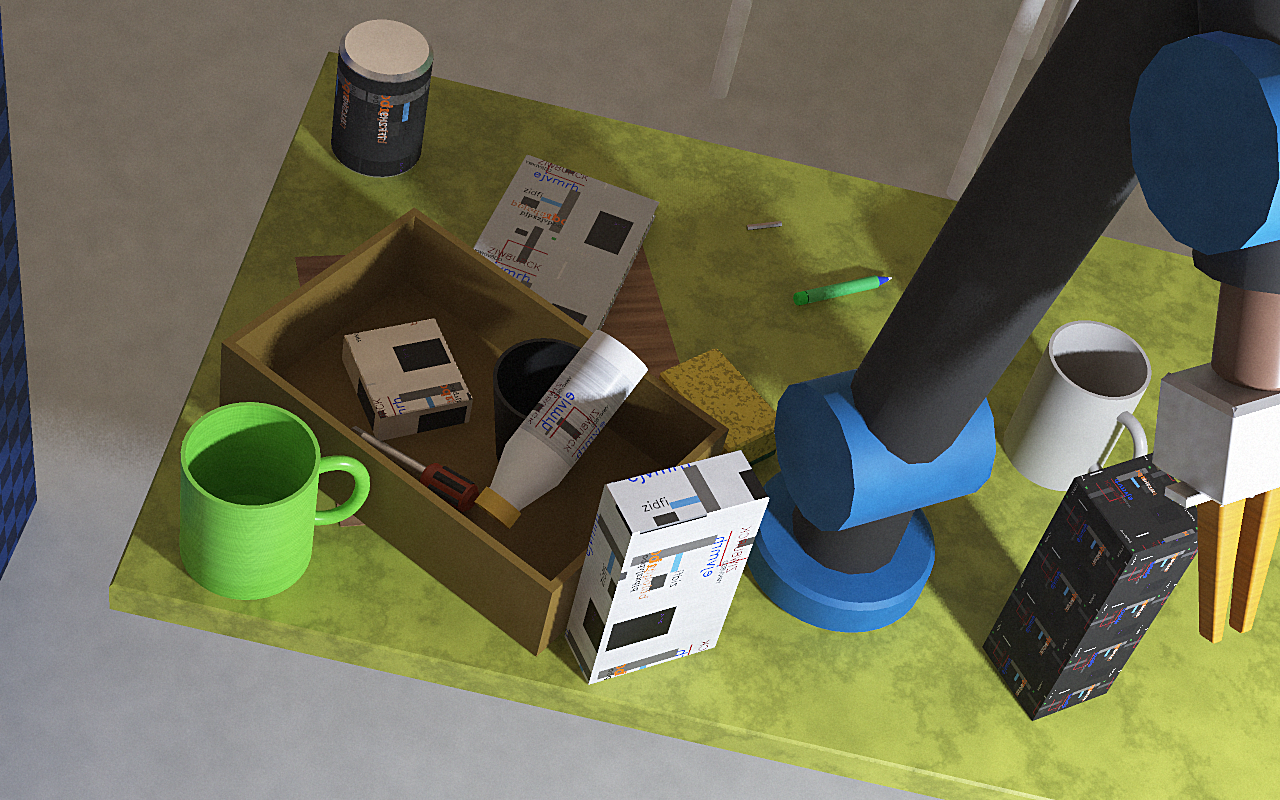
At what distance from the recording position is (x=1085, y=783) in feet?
4.534

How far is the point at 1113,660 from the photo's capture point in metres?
1.389

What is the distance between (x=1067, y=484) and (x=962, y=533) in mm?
102

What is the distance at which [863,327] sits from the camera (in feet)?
5.353

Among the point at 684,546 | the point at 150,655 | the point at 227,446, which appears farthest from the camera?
the point at 150,655

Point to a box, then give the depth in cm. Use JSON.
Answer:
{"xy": [1092, 586], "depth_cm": 130.6}

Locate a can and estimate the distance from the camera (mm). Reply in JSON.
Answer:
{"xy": [381, 98], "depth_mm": 1576}

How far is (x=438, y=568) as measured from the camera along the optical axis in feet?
4.545

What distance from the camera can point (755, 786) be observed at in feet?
7.281

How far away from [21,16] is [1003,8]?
1.513 metres

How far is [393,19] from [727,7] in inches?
20.63

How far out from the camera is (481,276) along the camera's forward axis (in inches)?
59.25

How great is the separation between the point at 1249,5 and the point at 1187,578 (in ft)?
2.264

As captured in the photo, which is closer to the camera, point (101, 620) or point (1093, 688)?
point (1093, 688)

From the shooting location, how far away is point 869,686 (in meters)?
1.403

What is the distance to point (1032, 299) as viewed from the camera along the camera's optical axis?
116.9 cm

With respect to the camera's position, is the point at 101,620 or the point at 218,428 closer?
the point at 218,428

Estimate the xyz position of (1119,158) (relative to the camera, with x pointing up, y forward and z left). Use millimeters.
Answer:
(127, 1060, -252)

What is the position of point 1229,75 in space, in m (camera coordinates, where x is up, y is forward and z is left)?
(0.147, 0.914, -0.267)
